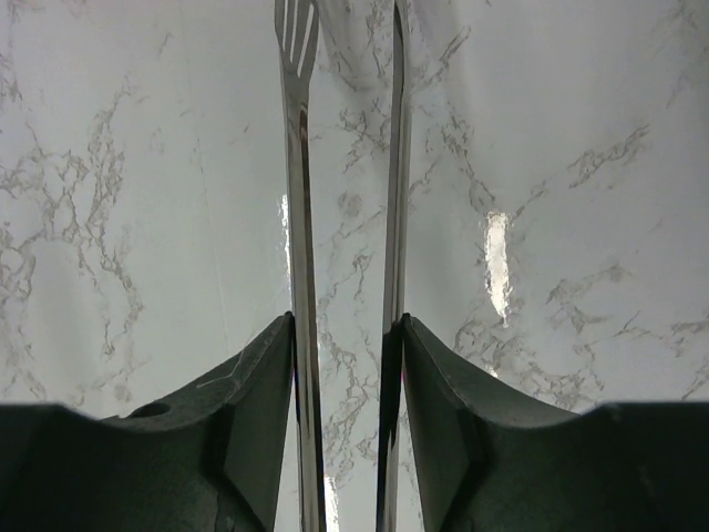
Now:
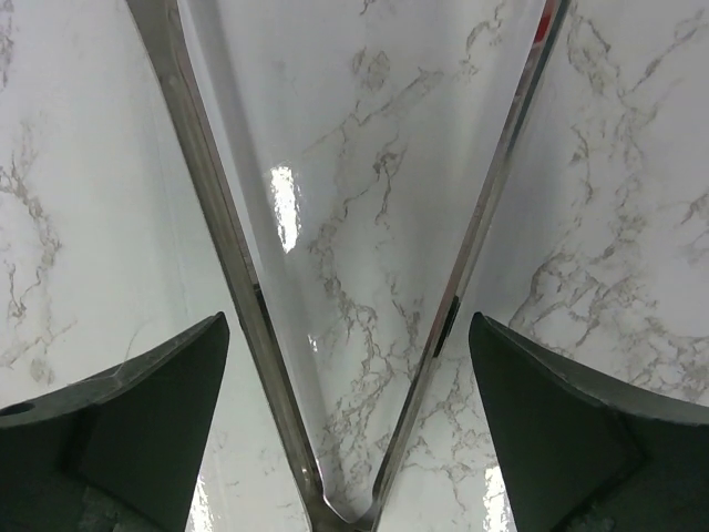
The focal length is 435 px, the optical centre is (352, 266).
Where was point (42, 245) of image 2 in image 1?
[130, 306]
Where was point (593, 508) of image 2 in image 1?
on the gripper
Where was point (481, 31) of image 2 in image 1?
[417, 185]
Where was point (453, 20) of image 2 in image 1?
[400, 178]
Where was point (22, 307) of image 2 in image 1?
[112, 348]
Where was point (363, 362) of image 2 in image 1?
[347, 390]
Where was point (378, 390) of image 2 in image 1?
[357, 409]
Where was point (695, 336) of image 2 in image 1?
[560, 375]
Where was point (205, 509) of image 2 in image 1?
hidden
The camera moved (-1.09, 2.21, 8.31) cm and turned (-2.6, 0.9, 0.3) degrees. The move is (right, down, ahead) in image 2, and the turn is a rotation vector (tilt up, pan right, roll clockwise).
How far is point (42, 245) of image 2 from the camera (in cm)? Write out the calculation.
Same point in image 1: (130, 306)
Lens distortion: small
With the camera's turn undone = (130, 306) rotated by (2.6, -0.9, -0.3) degrees = (122, 288)
Shift in x = 122 - 42 = 80 px
Pixels from centre = 122 - 352 = -230 px
Depth = (focal length * move right - pixels from centre * move ahead) / shift = (435 * (-1.09) - (-230) * 8.31) / 80 = (-474.15 - (-1911.3)) / 80 = 1437.15 / 80 = 18.0 cm
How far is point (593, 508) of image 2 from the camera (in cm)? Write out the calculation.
Same point in image 1: it moves with the camera, so can't triangulate
Estimated depth: about 7.6 cm
